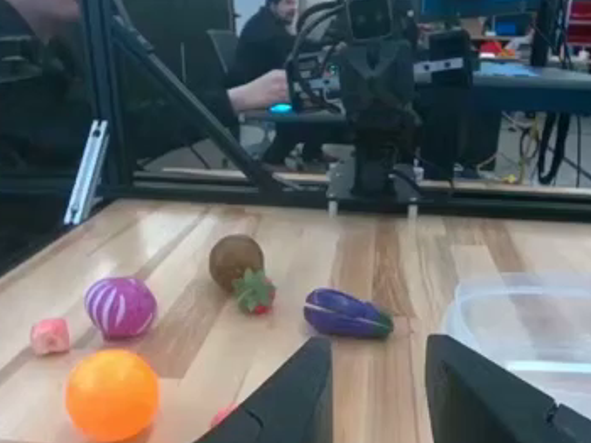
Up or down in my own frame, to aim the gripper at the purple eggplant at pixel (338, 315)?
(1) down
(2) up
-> 1
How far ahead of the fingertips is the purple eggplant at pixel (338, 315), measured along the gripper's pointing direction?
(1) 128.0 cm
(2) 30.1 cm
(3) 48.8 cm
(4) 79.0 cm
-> 2
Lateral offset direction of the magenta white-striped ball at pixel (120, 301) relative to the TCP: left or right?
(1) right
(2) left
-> 2
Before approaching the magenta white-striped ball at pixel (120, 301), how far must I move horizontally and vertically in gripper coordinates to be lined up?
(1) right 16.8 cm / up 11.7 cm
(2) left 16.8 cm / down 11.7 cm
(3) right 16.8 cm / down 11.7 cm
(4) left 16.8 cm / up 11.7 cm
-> 2
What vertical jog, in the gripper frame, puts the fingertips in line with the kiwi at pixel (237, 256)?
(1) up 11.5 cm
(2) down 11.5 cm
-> 2
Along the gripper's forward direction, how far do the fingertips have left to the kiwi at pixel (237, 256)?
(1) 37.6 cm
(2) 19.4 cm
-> 1
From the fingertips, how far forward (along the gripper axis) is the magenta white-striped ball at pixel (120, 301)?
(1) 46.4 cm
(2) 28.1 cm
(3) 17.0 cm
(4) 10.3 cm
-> 2
